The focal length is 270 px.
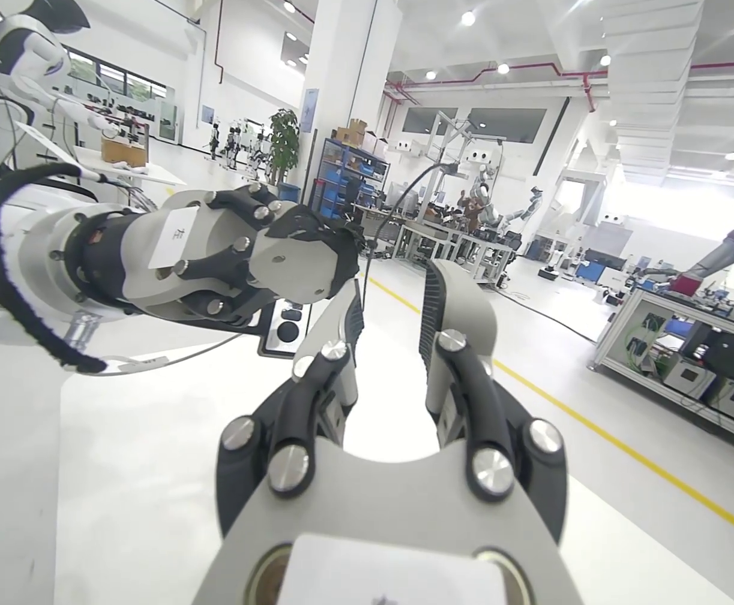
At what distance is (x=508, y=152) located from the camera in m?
5.563

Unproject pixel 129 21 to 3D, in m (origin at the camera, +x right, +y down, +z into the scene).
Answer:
(-4.314, -5.163, 4.866)

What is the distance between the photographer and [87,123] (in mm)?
2030

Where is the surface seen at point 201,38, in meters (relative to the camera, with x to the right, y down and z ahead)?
(-3.380, -5.490, 5.421)

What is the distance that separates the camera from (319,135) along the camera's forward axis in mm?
4634

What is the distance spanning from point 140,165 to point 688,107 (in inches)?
302.86

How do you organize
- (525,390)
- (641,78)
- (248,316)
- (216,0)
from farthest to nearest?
(216,0), (641,78), (525,390), (248,316)

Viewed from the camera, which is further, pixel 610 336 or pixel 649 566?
pixel 610 336

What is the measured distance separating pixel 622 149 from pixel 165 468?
773.1cm

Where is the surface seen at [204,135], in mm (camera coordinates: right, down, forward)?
(-3584, -3766, 6059)

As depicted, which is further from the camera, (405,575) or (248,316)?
(248,316)

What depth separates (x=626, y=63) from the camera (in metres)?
3.240

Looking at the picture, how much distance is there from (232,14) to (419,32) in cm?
393.3

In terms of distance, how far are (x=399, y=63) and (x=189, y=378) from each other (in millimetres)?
7955

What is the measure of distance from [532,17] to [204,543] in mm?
6618

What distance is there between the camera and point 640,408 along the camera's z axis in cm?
216.1

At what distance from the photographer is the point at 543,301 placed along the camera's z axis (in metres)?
4.491

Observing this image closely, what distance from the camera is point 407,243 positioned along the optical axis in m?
4.644

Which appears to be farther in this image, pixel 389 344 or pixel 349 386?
pixel 389 344

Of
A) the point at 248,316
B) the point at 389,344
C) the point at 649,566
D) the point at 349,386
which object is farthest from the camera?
the point at 389,344

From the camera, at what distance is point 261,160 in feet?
19.133

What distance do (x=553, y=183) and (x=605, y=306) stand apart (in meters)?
2.783

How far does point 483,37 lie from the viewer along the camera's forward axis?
448.1 centimetres
